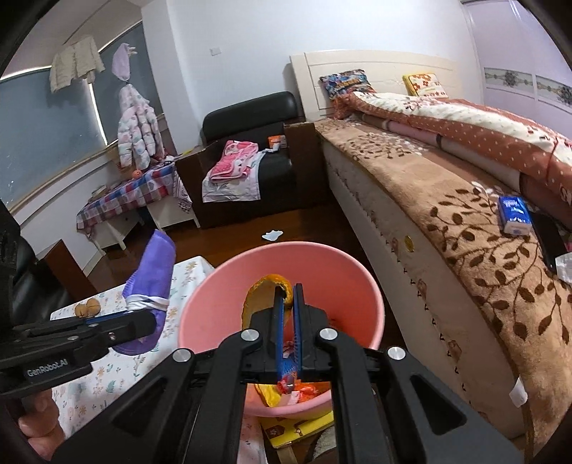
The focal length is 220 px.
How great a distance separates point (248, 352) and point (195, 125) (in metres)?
2.038

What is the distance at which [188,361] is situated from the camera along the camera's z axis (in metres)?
0.063

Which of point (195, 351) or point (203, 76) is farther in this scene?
point (203, 76)

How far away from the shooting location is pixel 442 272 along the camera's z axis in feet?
1.002

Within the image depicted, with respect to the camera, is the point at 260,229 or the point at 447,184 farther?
the point at 260,229

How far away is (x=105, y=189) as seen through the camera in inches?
60.00

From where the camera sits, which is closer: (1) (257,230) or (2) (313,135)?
(2) (313,135)

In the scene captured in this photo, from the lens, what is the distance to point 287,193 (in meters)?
1.355

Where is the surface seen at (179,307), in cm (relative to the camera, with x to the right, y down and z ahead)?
(-16.0, 10.7, 28.7)

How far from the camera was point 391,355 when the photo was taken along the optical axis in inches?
2.53

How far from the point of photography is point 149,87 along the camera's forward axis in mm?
1448

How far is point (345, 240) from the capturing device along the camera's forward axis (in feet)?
3.573

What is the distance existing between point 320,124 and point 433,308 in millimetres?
1404

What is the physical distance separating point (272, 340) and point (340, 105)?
1620mm

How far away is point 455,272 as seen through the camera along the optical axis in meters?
0.256

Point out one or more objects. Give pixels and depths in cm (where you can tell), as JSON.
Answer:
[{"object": "curved orange peel", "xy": [257, 296], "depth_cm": 12.4}, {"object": "yellow booklet", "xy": [297, 428]}, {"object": "mask", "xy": [154, 275], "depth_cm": 13.6}]

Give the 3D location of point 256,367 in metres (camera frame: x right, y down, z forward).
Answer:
(-0.011, 0.046, 0.067)

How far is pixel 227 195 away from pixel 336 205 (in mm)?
680
